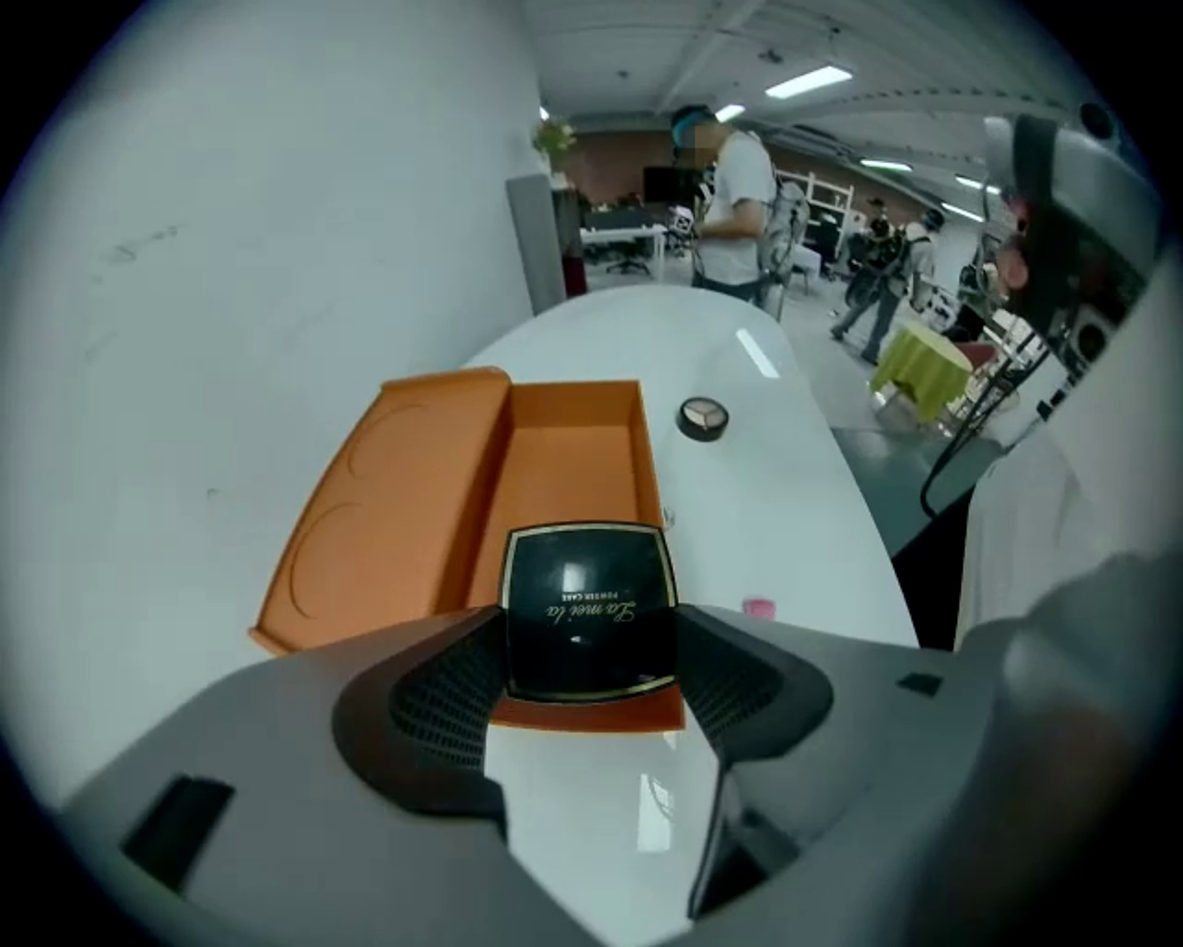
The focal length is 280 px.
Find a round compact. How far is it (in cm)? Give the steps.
Pixel: (705, 418)
Edges: (680, 407), (723, 429)
Size in the image = sqrt((723 - 680)^2 + (429 - 407)^2) = 48 px
Physical size: about 4.6 cm
Depth = focal length * physical size / size in the image = 280 * 4.6 / 48 = 26.8 cm
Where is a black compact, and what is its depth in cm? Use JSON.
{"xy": [588, 596], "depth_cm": 8.6}
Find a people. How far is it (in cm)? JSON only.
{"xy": [729, 232], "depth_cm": 78.2}
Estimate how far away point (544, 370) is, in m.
0.358
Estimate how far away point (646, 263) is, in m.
3.221
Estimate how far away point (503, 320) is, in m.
0.697
